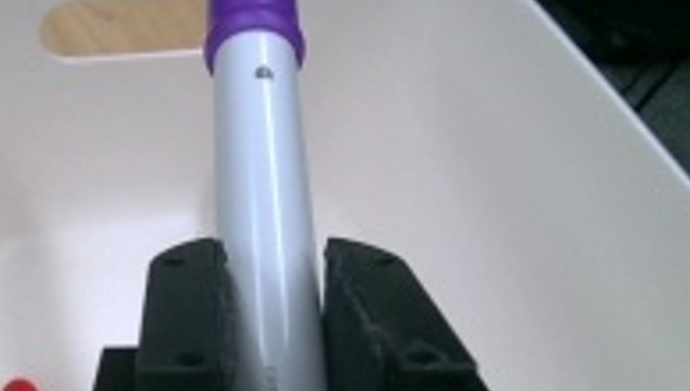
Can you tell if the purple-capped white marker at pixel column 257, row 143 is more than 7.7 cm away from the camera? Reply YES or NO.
YES
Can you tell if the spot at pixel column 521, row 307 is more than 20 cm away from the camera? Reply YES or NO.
YES
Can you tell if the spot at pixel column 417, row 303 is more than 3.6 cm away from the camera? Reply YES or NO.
YES
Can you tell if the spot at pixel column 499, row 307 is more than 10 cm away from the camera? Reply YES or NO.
YES
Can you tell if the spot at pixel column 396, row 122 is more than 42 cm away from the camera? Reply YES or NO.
NO
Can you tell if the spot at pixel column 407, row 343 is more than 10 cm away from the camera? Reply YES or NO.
NO
